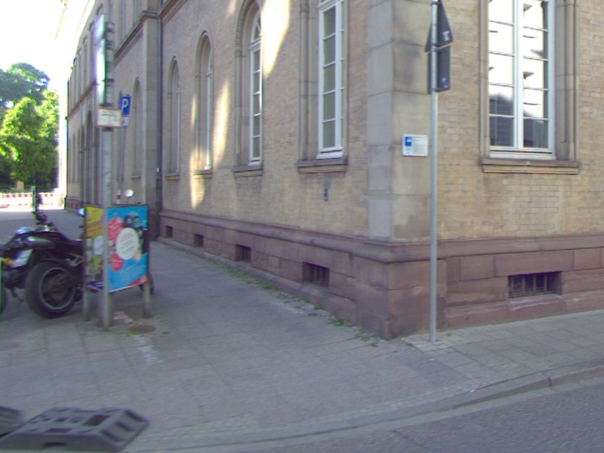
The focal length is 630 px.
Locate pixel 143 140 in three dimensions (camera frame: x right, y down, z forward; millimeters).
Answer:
(-4101, -2207, 17585)

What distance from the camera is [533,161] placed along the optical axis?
707 cm

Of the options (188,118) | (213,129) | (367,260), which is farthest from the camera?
(188,118)

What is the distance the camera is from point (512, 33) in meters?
7.15

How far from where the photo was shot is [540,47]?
7.53 meters

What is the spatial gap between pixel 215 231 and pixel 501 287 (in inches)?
258

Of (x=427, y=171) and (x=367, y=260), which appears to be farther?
(x=367, y=260)

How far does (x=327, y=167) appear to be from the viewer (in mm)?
7714

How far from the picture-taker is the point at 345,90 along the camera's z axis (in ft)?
23.8

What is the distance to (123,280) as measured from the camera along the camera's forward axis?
7.46m

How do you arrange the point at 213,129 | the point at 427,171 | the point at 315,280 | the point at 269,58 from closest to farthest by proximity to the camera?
the point at 427,171
the point at 315,280
the point at 269,58
the point at 213,129

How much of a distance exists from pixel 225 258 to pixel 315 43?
434cm

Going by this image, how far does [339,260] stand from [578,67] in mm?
3735

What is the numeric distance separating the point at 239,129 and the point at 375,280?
5.83 meters

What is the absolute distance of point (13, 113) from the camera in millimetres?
78037

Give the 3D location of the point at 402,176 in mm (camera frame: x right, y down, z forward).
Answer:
(1018, -486, 6340)

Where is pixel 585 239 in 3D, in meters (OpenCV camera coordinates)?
(3.51, 0.19, 7.37)

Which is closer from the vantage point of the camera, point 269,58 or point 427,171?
point 427,171

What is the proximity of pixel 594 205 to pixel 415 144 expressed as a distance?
2842mm

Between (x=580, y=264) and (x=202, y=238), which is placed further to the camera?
(x=202, y=238)

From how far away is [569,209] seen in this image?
7351 mm

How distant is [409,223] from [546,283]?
2216 mm

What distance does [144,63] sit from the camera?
17.5 metres
